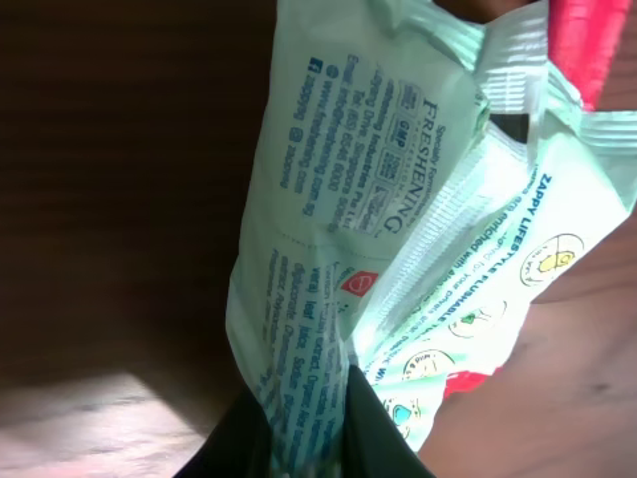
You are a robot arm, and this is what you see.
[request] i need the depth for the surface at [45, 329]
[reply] About 8.1cm from the camera.
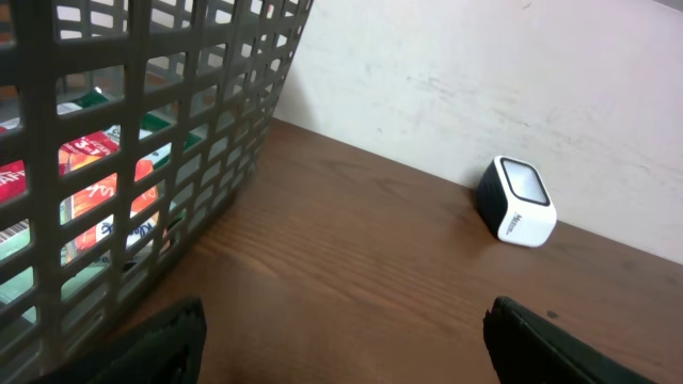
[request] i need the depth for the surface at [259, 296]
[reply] About 29.8cm from the camera.
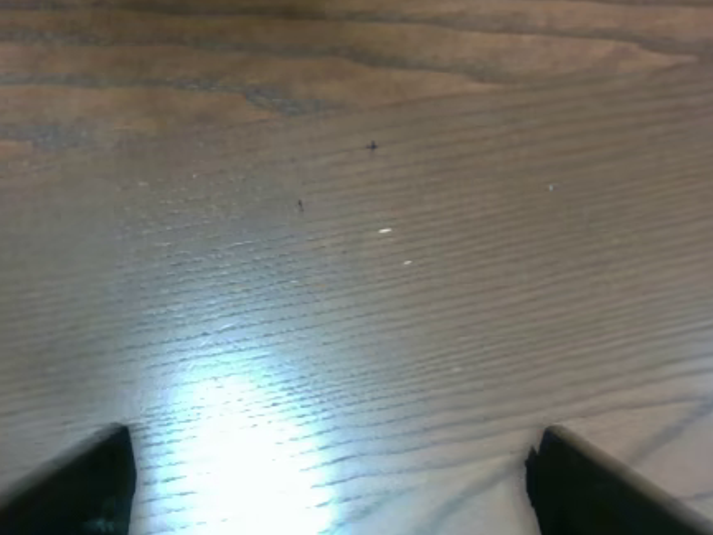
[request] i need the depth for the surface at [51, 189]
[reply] About 19.2cm from the camera.
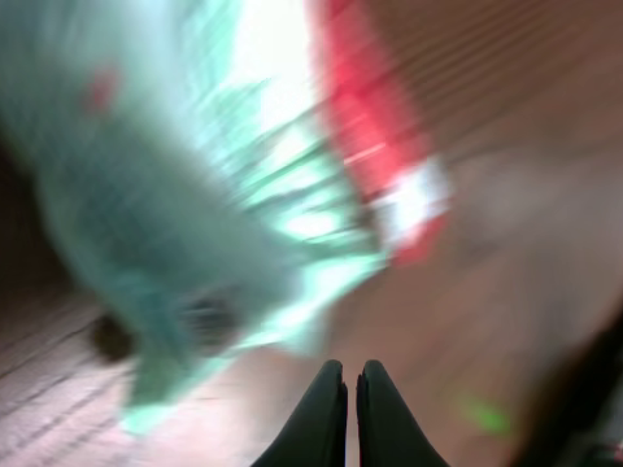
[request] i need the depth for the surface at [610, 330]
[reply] About 31.4cm from the camera.
